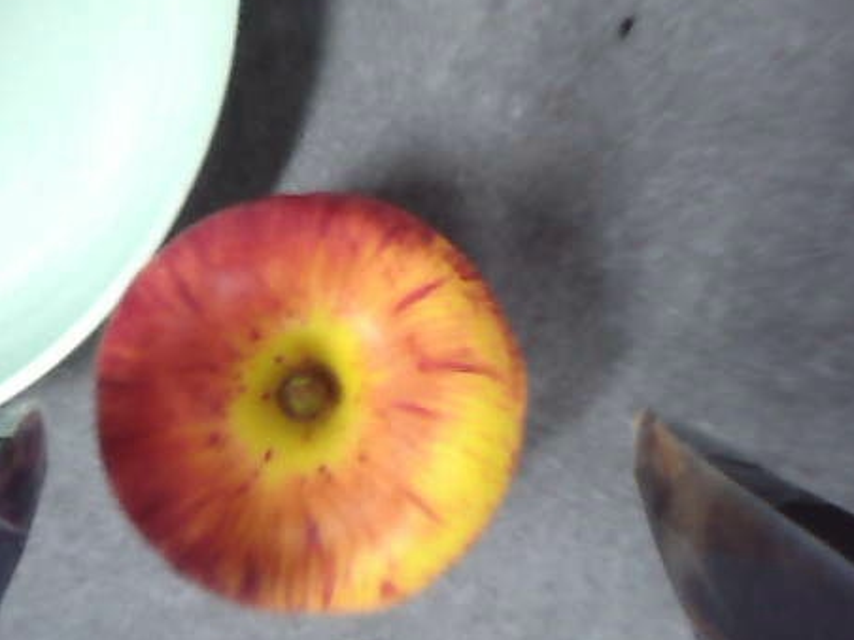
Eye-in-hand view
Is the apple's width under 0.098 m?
Yes.
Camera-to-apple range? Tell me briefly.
Looks like 0.127 m.
